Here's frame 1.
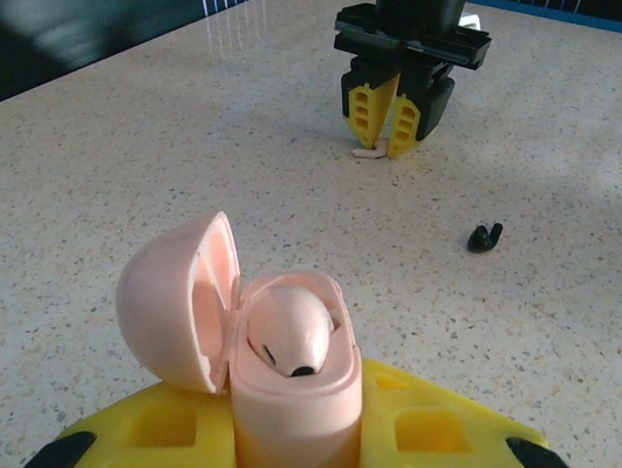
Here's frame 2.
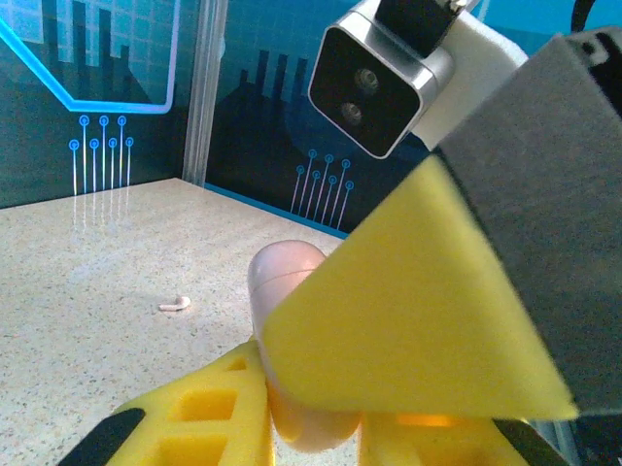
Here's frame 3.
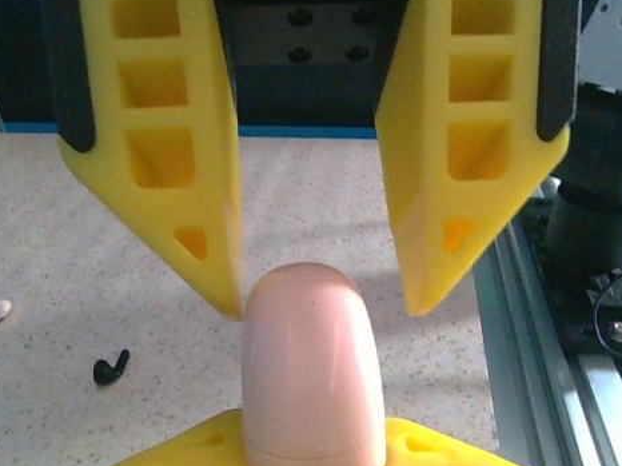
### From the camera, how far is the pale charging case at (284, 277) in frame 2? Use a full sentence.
From where the picture was taken, the pale charging case at (284, 277) in frame 2 is about 7.9 centimeters away.

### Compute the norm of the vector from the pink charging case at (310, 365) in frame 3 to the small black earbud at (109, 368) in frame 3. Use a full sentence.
The distance from the pink charging case at (310, 365) in frame 3 to the small black earbud at (109, 368) in frame 3 is 30.7 centimeters.

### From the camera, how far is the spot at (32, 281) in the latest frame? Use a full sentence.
The depth of the spot at (32, 281) in the latest frame is 43.6 centimeters.

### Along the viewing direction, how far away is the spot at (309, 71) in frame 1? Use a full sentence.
In camera coordinates, the spot at (309, 71) in frame 1 has a depth of 47.3 centimeters.

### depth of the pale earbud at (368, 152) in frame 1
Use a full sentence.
Looking through the camera, the pale earbud at (368, 152) in frame 1 is about 35.9 centimeters away.

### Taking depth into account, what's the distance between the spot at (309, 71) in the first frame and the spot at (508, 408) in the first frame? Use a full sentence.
The straight-line distance between the spot at (309, 71) in the first frame and the spot at (508, 408) in the first frame is 37.0 centimeters.

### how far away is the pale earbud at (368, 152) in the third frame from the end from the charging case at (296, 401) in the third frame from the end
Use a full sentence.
From the charging case at (296, 401) in the third frame from the end to the pale earbud at (368, 152) in the third frame from the end it is 31.4 centimeters.

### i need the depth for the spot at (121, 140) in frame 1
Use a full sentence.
The estimated depth of the spot at (121, 140) in frame 1 from the camera is 38.8 centimeters.

